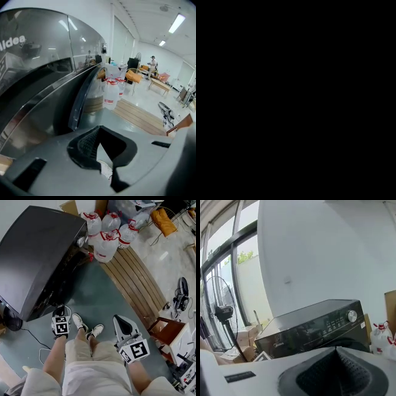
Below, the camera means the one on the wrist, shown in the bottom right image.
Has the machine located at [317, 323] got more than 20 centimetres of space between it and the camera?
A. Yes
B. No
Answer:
A
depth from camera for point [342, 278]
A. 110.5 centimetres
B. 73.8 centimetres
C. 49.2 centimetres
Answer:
A
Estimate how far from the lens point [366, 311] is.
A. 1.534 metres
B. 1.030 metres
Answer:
B
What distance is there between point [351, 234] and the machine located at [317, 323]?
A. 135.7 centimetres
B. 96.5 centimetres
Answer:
A
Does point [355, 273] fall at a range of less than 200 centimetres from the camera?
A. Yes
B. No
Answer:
A
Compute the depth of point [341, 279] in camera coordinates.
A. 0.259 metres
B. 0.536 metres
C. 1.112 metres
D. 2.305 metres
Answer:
C
